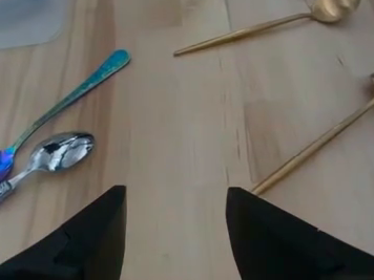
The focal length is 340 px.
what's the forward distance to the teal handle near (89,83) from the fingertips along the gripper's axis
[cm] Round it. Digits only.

21

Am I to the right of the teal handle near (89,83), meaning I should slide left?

Yes

